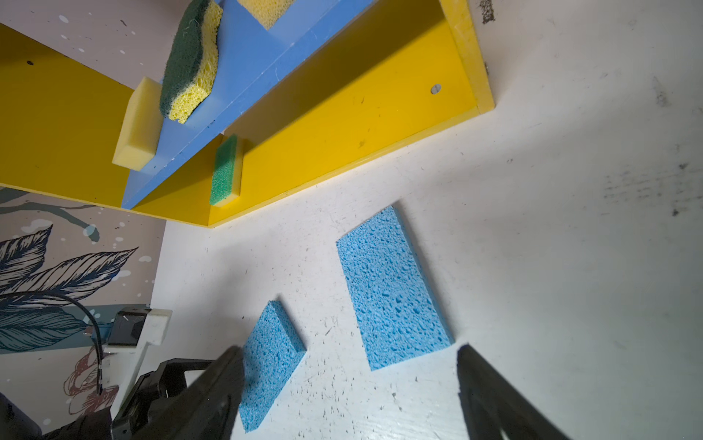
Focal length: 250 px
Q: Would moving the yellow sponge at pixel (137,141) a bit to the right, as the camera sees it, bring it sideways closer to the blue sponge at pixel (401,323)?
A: yes
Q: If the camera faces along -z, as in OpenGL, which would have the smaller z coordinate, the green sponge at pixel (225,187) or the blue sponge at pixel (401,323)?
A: the green sponge
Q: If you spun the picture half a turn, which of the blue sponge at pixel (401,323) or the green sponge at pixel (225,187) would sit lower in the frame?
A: the green sponge
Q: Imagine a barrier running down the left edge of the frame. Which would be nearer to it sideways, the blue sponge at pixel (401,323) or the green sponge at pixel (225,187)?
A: the green sponge
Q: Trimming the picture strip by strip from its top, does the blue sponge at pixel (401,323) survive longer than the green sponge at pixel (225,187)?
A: yes
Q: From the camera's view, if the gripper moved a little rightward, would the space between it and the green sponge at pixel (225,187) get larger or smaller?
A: larger
